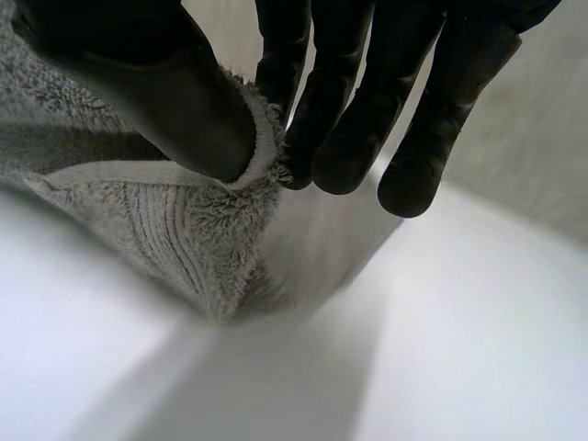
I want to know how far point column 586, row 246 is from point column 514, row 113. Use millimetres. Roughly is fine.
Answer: roughly 252 millimeters
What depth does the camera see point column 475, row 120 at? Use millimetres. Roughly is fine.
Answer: Roughly 589 millimeters.
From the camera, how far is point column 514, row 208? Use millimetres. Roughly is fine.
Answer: I'd estimate 611 millimeters.
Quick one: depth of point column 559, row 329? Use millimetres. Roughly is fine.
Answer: I'd say 376 millimeters.
